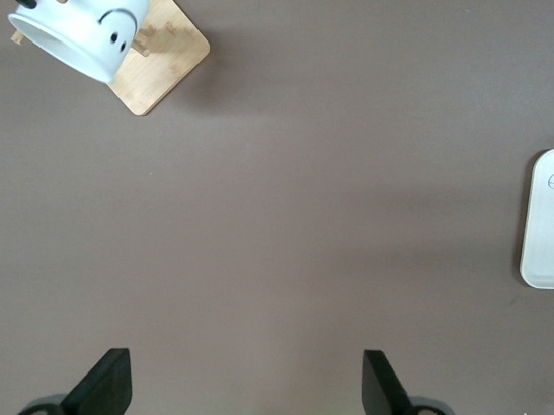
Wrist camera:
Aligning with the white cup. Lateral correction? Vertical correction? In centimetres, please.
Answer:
About 14.3 cm to the left and 20.8 cm up.
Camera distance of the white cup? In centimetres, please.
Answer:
The camera is 32.8 cm from the white cup.
